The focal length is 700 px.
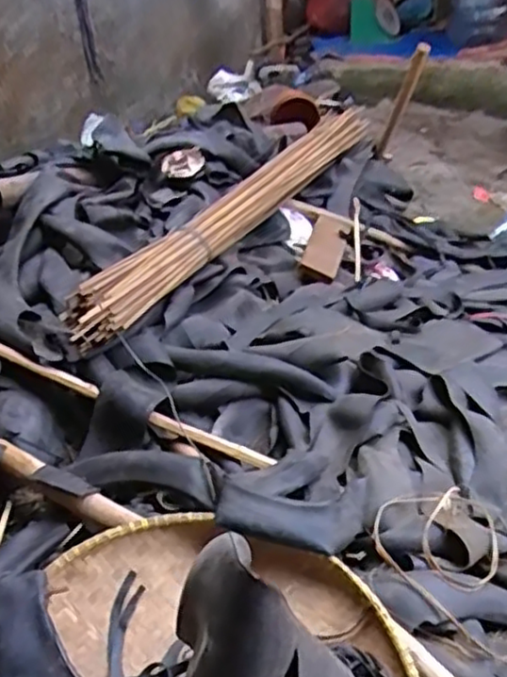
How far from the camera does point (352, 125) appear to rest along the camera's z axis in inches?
78.33

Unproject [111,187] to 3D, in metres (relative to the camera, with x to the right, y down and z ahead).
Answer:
(-0.333, -0.352, 1.654)

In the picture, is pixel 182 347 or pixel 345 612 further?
pixel 182 347

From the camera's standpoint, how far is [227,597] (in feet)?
1.154

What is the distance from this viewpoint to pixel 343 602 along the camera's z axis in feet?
3.078

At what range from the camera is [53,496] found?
1.061 m

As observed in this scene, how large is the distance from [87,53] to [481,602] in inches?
74.96

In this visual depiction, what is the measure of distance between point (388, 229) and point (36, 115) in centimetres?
101.4

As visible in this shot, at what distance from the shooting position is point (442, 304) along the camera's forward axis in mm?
1625

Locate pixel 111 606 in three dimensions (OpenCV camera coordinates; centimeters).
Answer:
(-19.7, 37.2, 93.4)

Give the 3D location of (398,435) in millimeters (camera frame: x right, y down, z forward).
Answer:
(263, 177, 1264)

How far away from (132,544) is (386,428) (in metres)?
0.516

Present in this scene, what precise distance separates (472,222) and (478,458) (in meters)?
1.084

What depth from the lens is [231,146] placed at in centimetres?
181.3

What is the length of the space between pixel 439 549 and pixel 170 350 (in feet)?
1.937

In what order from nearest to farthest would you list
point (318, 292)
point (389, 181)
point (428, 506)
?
point (428, 506) < point (318, 292) < point (389, 181)

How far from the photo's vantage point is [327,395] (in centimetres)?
130.9

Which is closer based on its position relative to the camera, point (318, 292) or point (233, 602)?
point (233, 602)

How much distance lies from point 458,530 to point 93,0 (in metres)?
2.062

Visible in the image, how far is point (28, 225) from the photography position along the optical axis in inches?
59.02

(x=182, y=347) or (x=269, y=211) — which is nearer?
(x=182, y=347)

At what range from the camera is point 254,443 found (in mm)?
1273

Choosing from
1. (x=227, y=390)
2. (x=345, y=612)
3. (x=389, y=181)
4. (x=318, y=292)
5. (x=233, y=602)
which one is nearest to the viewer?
(x=233, y=602)
